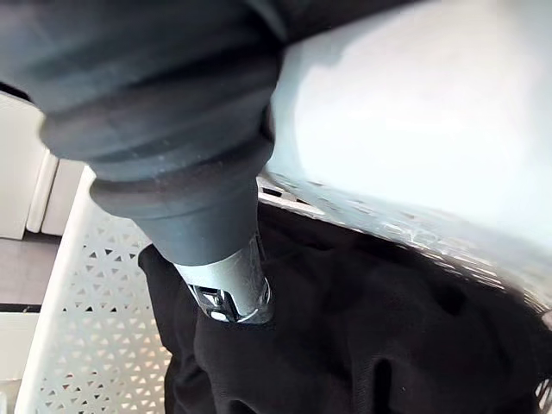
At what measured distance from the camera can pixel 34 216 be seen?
38.9 centimetres

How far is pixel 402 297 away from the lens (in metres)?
0.097

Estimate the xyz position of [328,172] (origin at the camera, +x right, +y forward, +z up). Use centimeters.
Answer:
(1.5, 6.7, 1.2)

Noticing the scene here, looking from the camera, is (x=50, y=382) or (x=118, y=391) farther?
(x=118, y=391)

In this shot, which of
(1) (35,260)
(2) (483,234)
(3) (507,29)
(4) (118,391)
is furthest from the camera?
(1) (35,260)

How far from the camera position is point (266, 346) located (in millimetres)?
96

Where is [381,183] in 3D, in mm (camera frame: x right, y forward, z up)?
(27, 64, 8)

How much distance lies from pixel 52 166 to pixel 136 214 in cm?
44.4

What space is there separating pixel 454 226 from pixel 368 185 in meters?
0.023

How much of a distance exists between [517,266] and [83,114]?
11.1cm

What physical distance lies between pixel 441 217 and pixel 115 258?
0.575ft

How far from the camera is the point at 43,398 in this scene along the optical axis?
166 millimetres

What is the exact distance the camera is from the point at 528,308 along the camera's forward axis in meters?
0.085

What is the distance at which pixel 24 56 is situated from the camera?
4.2 centimetres

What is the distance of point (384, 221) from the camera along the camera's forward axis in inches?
3.59

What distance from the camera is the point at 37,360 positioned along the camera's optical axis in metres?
0.158

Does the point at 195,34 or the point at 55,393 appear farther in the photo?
the point at 55,393
